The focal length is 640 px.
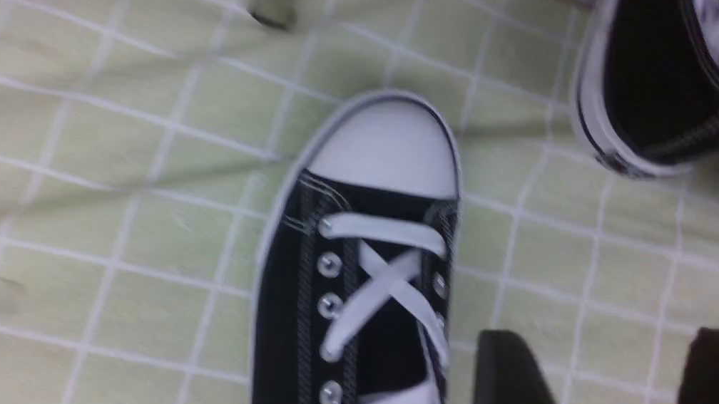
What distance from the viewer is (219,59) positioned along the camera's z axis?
330 millimetres

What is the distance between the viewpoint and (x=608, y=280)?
35.7cm

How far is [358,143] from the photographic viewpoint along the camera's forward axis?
28.8 cm

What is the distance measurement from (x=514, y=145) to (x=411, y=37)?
8.2 centimetres

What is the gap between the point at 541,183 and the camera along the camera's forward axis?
0.357 metres

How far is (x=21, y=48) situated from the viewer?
0.313 meters

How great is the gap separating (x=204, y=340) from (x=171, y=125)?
107 mm

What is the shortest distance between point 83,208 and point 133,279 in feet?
0.133

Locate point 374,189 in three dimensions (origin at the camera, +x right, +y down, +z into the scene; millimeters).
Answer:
(6, -6, 280)

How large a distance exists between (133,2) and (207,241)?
128 millimetres

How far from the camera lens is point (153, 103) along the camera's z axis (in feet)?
1.047

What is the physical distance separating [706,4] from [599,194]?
14.5 centimetres

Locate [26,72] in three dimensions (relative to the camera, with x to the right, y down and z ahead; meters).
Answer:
(-0.159, -0.062, 0.311)

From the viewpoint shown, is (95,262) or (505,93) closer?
(95,262)

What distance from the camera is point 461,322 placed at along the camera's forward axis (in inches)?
13.15

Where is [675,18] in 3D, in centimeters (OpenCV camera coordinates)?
(11.3, -6.6, 23.4)

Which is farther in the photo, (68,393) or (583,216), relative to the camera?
(583,216)

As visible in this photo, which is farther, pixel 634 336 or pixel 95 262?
pixel 634 336

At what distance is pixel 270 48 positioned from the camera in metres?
0.337

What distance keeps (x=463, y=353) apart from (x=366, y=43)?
17.2cm

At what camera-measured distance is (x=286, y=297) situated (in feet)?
0.896
